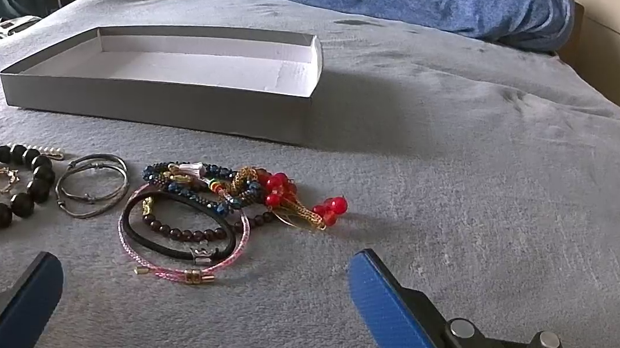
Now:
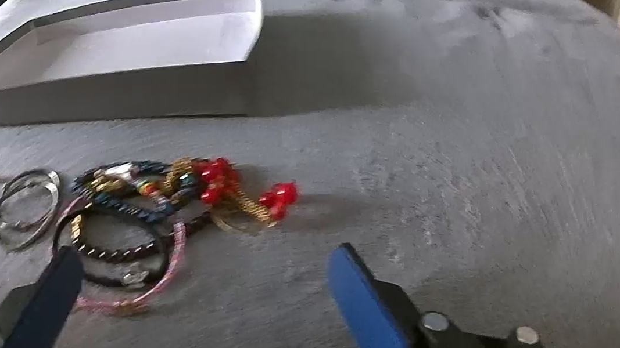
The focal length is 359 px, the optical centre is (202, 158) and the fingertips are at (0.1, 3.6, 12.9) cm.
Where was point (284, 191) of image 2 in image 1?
[336, 203]
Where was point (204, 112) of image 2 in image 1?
[262, 137]
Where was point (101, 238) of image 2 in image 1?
[171, 219]
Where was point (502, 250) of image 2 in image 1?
[504, 277]
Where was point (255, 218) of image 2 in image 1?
[310, 222]
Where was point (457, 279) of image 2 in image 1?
[468, 292]
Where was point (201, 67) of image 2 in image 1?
[274, 95]
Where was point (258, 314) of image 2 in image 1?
[309, 295]
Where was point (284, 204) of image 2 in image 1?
[335, 214]
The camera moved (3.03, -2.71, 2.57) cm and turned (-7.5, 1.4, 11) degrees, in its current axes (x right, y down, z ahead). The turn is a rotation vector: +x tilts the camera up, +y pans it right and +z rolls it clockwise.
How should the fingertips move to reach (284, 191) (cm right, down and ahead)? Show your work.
Match in image 1: (336, 203)
Lens distortion: small
Without the rotation = (336, 203) rotated by (7.5, -1.4, -11) degrees = (327, 131)
Shift in y = 131 − 191 = -60 px
Pixels from centre = 131 − 158 = -27 px
Depth = (focal length × move down − pixels from centre × move ahead) ÷ shift = (359 × (-2.71) − (-27) × 2.57) ÷ (-60) = (-972.89 − (-69.39)) ÷ (-60) = -903.5 ÷ (-60) = 15.1 cm
Right of the camera = (x − centre x) × depth ÷ focal length = (284 − 202) × 15.1 ÷ 359 = 3.4 cm
Down from the camera = (y − centre y) × depth ÷ focal length = (191 − 158) × 15.1 ÷ 359 = 1.4 cm
From the fingertips = (right, down, depth) − fingertips = (3.4, 1.4, 15.1) − (0.1, 3.6, 12.9) = (3.3, -2.2, 2.2) cm
Would closing now pinch that exact spot? no
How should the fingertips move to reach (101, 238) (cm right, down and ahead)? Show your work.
Match in image 1: (171, 219)
Lens distortion: small
Without the rotation = (171, 219) rotated by (7.5, -1.4, -11) degrees = (170, 177)
Shift in x = 170 − 101 = 69 px
Pixels from centre = 170 − 202 = -32 px
Depth = (focal length × move right − pixels from centre × move ahead) ÷ shift = (359 × 3.03 − (-32) × 2.57) ÷ 69 = (1087.77 − (-82.24)) ÷ 69 = 1170.01 ÷ 69 = 17.0 cm
Right of the camera ≈ -5.0 cm
Down from the camera ≈ 4.0 cm
From the fingertips = (right, down, depth) − fingertips = (-5.0, 4.0, 17.0) − (0.1, 3.6, 12.9) = (-5.1, 0.4, 4.1) cm
Would closing now pinch that exact spot? no
